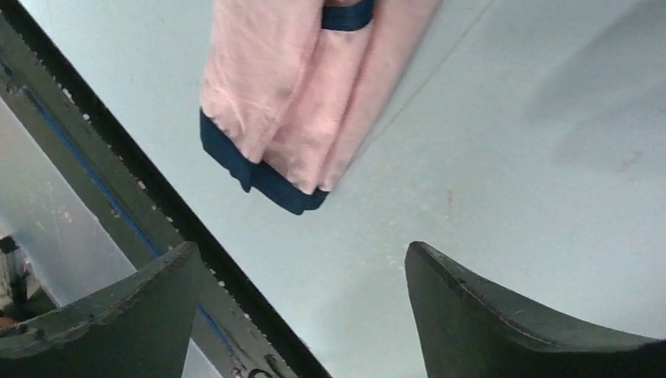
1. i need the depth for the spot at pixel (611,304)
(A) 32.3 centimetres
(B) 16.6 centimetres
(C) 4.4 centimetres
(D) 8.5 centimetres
(B) 16.6 centimetres
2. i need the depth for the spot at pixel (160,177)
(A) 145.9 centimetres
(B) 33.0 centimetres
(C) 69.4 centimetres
(B) 33.0 centimetres
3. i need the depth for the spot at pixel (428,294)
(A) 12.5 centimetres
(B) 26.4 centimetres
(A) 12.5 centimetres
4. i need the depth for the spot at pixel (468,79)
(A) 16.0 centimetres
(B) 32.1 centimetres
(A) 16.0 centimetres
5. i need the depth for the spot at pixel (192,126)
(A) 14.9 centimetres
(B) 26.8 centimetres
(B) 26.8 centimetres
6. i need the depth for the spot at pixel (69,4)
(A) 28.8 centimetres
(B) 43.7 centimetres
(A) 28.8 centimetres
